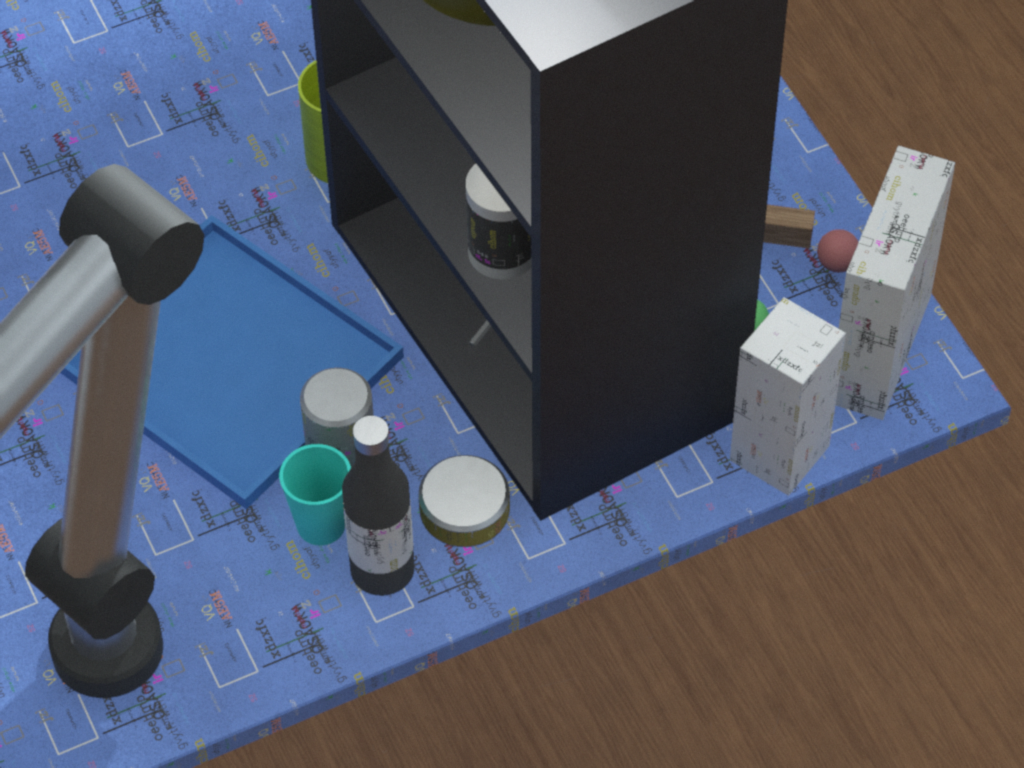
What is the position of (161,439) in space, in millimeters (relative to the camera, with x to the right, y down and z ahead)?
(-332, 53, 2835)

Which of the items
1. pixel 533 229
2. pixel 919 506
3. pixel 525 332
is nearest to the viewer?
pixel 533 229

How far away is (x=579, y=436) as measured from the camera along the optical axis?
2719 mm

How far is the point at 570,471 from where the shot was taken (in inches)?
108.60

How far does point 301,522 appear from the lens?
9.026ft

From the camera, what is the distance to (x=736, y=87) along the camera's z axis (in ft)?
7.963

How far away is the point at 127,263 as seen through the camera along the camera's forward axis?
7.529 ft

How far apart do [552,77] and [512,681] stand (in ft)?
4.361

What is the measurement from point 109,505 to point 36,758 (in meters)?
0.289

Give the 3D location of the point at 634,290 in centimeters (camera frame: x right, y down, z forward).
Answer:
(10.6, -8.1, 257.9)

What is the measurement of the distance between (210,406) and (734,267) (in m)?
0.552

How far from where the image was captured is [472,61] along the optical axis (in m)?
2.547

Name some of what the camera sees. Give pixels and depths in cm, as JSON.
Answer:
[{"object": "cup", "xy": [316, 492], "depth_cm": 279.3}]

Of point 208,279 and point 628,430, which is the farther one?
point 208,279

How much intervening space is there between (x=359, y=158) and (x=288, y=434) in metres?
0.282

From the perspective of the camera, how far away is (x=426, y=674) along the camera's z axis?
348.2 centimetres

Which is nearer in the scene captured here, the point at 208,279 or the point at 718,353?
the point at 718,353

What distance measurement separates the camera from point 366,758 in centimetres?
342.1
